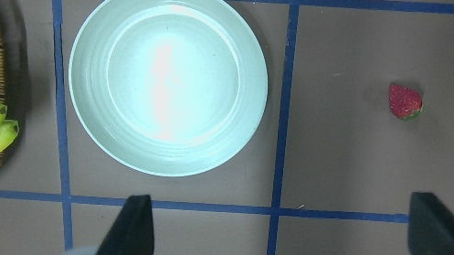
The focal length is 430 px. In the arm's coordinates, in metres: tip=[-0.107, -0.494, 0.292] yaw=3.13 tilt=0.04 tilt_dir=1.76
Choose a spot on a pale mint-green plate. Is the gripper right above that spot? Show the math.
Pale mint-green plate: at (167, 69)
Spot straight below the gripper: (264, 71)
Error right in the picture ≈ -0.098 m
Error up in the picture ≈ 0.001 m
Picture right, in the arm's axes = (cos(yaw), sin(yaw)) = (cos(3.13), sin(3.13)) = (-1.000, 0.012)
Picture up, in the arm's axes = (-sin(yaw), cos(yaw)) = (-0.012, -1.000)
Move = error right × picture right + error up × picture up = -0.098 × (-1.000, 0.012) + 0.001 × (-0.012, -1.000) = (0.098, -0.002) m
Goal = tip + move = (-0.107, -0.494) + (0.098, -0.002) = (-0.009, -0.496) m
Distance to move = √(0.098² + (-0.002)²) = 0.098 m
Lined up (within 0.02 m)? 0.098 ≥ 0.02, so no
